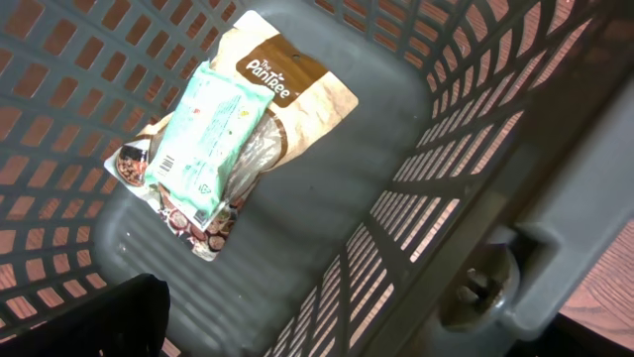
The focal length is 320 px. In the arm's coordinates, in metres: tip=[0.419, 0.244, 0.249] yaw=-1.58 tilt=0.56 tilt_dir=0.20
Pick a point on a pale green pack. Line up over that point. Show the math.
Pale green pack: pixel (221, 108)
Where the gripper would land: (347, 234)
Gap right in the picture ≈ -0.111 m
Gap up in the picture ≈ 0.115 m
Picture right, in the arm's axes = (cos(yaw), sin(yaw)) = (cos(-1.58), sin(-1.58)) = (-0.009, -1.000)
Picture up, in the arm's axes = (-sin(yaw), cos(yaw)) = (1.000, -0.009)
Move = gap right × picture right + gap up × picture up = -0.111 × (-0.009, -1.000) + 0.115 × (1.000, -0.009) = (0.116, 0.110) m
Target = tip + move = (0.419, 0.244) + (0.116, 0.110) = (0.535, 0.354) m
Distance to move = √(0.116² + 0.110²) = 0.160 m
Lined up to begin with (within 0.02 m)? 0.160 ≥ 0.02, so no
